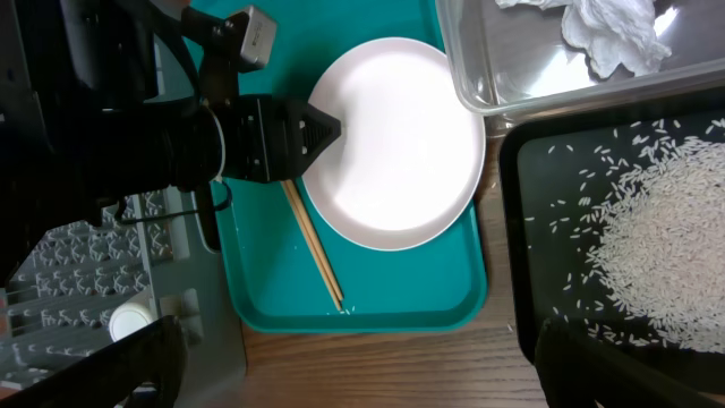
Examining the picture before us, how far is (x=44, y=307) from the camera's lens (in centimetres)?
61.5

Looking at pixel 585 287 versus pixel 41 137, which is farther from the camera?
pixel 585 287

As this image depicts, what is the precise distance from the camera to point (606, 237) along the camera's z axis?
10.77 inches

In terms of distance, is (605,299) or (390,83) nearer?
(605,299)

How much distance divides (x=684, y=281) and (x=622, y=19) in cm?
18.1

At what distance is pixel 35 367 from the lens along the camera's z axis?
0.60 meters

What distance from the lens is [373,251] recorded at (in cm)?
36.7

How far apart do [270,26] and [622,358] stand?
29.9cm

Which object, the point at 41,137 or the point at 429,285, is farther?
the point at 429,285

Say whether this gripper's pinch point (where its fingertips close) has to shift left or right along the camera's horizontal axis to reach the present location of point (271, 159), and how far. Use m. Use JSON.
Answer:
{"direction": "left", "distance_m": 0.066}

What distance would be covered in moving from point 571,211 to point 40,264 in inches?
31.15

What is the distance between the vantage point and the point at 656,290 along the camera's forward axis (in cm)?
26.0

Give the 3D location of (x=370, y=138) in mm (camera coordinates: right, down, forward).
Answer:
(11, -62, 357)

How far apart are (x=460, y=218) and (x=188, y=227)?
11.91 inches

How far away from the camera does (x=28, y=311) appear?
0.63 metres

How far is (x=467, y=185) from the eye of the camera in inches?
12.32

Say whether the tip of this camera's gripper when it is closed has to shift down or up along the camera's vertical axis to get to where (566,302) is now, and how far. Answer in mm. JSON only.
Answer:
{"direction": "down", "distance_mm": 44}

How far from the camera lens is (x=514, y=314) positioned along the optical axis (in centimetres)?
31.0

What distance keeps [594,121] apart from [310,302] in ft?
1.04

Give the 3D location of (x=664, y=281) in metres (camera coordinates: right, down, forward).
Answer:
(0.216, 0.056, 0.257)

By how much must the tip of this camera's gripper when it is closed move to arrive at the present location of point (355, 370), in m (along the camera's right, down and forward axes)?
(-0.004, 0.144, 0.296)

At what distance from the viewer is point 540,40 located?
283 mm

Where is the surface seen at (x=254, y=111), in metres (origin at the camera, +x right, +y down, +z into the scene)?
(-0.077, -0.066, 0.268)

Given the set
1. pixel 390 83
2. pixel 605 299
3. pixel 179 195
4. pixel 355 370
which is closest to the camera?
pixel 605 299

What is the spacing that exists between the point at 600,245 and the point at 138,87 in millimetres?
332

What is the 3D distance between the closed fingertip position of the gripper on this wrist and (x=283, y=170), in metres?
0.21

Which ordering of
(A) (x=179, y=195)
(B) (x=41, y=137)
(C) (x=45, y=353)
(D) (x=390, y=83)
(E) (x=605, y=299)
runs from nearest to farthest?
(B) (x=41, y=137), (E) (x=605, y=299), (D) (x=390, y=83), (A) (x=179, y=195), (C) (x=45, y=353)
